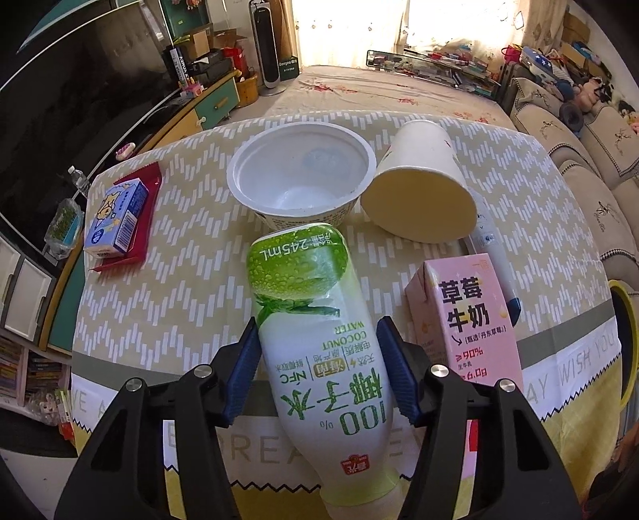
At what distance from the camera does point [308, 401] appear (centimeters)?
About 8.3 centimeters

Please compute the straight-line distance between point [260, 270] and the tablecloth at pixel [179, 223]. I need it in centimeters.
About 13.8 centimeters

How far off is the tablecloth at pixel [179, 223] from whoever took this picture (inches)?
About 7.6 inches

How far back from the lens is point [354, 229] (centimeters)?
About 17.8 centimeters

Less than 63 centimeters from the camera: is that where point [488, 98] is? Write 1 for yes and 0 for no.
0

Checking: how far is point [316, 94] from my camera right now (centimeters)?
About 133.2 centimeters

